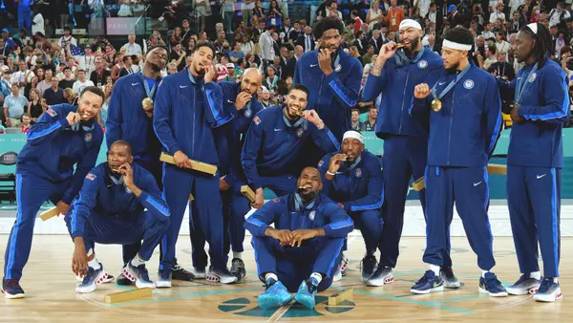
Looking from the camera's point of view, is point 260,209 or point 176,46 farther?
point 176,46

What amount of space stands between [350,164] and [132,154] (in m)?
1.93

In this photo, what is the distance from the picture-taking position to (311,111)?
301 inches

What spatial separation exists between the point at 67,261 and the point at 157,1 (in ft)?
41.2

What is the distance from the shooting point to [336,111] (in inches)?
321

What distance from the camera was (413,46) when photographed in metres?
7.59

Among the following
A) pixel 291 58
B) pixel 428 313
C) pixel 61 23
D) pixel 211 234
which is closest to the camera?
pixel 428 313

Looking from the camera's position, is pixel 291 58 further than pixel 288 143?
Yes

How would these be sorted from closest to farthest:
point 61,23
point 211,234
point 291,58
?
point 211,234 → point 291,58 → point 61,23

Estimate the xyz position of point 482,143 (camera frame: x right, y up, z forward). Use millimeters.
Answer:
(1568, 141, 7043)

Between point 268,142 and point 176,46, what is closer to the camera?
point 268,142

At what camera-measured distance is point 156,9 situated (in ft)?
68.2

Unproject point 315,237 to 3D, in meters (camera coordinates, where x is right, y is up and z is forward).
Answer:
(0.23, -0.60, 7.00)

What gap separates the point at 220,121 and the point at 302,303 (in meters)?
1.96

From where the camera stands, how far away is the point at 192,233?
8.05m

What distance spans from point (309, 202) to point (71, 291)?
7.11ft

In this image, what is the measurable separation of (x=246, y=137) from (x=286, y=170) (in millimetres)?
477

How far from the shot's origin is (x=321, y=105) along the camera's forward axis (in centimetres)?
811

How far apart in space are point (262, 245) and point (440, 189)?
1.50 m

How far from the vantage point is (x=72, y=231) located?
7109 millimetres

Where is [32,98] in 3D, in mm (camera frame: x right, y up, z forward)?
(-4770, 1177, 16578)

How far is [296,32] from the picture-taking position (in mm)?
19781

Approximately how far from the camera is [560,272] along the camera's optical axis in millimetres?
8141
